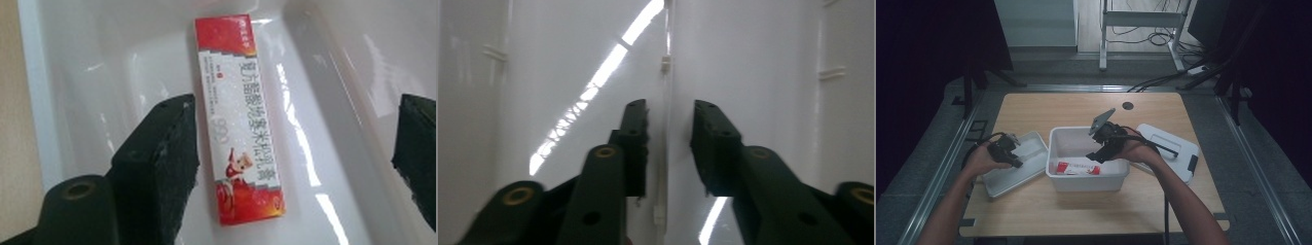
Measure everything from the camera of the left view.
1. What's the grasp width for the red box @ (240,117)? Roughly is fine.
4 centimetres
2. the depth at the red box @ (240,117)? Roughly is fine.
23 centimetres
